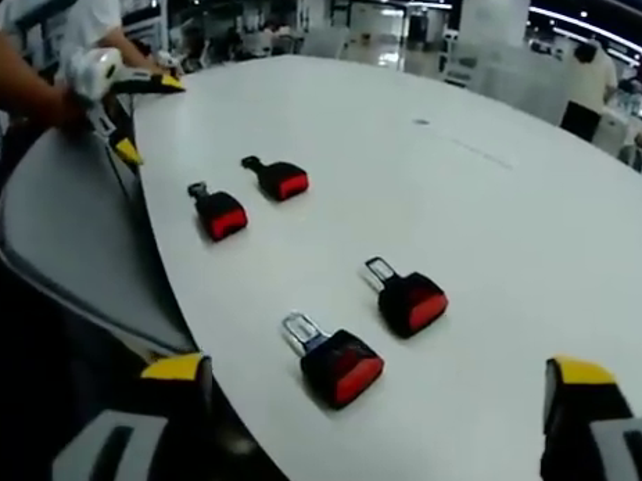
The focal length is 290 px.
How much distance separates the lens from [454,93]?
3.071ft

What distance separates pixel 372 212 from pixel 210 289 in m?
0.218

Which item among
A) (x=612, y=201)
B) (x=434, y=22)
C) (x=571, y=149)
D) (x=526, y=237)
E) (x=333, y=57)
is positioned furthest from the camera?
(x=434, y=22)

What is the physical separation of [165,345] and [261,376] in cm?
8.8

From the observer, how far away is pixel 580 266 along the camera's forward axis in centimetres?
27.7

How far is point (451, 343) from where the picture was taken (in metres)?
0.229

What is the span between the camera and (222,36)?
4224mm

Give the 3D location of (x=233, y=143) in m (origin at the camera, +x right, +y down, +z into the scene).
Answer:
(-0.183, -0.194, 0.558)

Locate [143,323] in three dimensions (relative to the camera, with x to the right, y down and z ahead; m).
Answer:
(-0.152, 0.069, 0.208)

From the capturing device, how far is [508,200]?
390mm

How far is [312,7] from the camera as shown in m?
4.280

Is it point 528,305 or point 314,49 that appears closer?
point 528,305

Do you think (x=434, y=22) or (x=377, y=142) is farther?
(x=434, y=22)

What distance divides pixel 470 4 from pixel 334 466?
515.3 centimetres

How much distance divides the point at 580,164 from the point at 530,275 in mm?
553

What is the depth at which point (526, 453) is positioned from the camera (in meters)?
0.139

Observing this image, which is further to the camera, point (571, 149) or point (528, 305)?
point (571, 149)

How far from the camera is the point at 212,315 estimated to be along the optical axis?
261mm

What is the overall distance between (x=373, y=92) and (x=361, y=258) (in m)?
0.762

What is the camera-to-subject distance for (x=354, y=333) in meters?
0.245

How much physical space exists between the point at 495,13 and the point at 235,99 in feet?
14.520

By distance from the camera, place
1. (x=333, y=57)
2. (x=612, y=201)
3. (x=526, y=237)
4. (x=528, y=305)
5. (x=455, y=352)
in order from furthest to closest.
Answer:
(x=333, y=57) → (x=612, y=201) → (x=526, y=237) → (x=528, y=305) → (x=455, y=352)

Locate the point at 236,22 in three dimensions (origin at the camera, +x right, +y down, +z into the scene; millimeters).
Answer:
(-1747, -3965, 4185)
